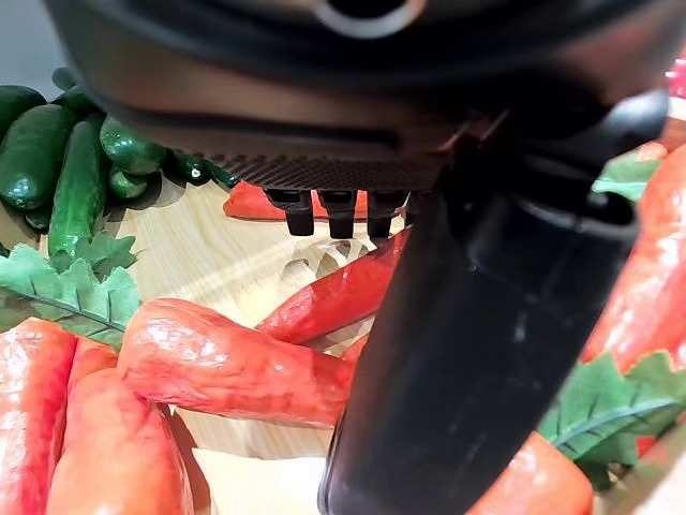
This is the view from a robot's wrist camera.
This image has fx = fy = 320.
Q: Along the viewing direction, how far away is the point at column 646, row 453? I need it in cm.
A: Its depth is about 9.9 centimeters.
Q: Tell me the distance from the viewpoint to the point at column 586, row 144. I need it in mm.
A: Depth: 50 millimeters.
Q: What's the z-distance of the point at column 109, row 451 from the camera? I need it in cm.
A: 10.0 centimeters or so.
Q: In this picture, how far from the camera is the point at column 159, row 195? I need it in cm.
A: Its depth is about 27.2 centimeters.
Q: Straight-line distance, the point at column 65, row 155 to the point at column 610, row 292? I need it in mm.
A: They're about 357 millimeters apart.
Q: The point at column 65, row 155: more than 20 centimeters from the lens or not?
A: yes
